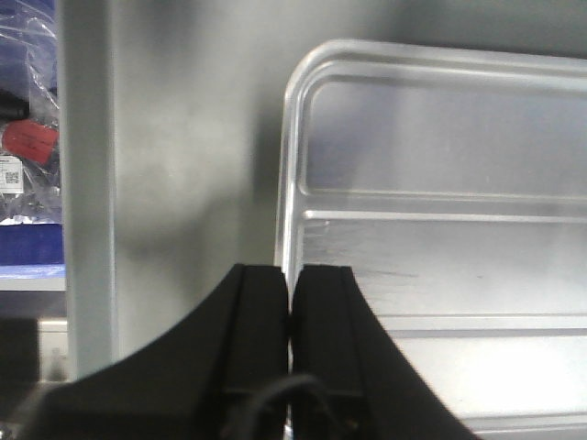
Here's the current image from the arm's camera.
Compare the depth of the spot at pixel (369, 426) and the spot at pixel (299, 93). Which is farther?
spot at pixel (299, 93)
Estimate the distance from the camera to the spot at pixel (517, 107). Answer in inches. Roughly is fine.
6
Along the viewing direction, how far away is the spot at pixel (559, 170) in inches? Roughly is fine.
7
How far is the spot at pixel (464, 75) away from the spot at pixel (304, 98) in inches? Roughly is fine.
2
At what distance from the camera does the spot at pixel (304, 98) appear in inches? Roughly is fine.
6
